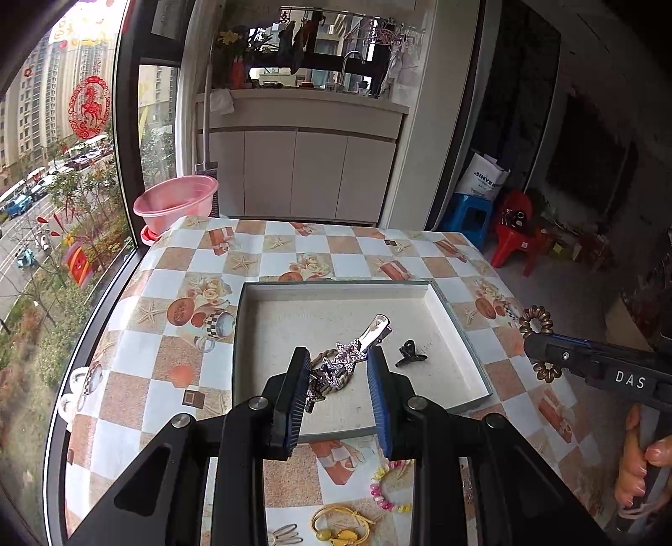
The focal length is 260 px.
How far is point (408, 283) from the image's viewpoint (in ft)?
1.32

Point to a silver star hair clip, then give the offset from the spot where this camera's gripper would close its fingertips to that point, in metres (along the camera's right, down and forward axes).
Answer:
(357, 349), offset (0.010, -0.002, 0.005)

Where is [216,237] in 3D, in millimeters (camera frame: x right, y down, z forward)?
(-240, -98, 463)

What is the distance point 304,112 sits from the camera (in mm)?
1145

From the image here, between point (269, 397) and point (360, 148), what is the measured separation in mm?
1506

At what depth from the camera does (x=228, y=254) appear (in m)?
0.43

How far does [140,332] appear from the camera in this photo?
0.883 feet

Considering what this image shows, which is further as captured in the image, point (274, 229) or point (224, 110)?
point (224, 110)

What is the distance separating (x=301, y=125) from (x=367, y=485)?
1481 millimetres

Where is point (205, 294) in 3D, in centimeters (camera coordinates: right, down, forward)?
(-20.0, 1.0, 35.1)

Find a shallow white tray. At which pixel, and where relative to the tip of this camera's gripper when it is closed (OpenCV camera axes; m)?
(458, 336), offset (0.168, 0.035, 0.204)

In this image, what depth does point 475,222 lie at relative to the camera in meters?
1.68

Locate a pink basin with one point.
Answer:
(176, 202)

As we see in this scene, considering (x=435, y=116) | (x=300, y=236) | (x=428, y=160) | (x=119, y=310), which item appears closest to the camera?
(x=119, y=310)

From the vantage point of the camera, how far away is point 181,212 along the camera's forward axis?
2.586 ft

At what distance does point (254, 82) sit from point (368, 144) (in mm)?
908

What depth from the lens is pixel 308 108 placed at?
1133mm

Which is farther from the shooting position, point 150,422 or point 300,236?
point 300,236

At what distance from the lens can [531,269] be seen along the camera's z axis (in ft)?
6.01

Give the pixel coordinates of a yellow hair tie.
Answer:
(340, 525)

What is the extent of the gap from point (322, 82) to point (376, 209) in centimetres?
104.6
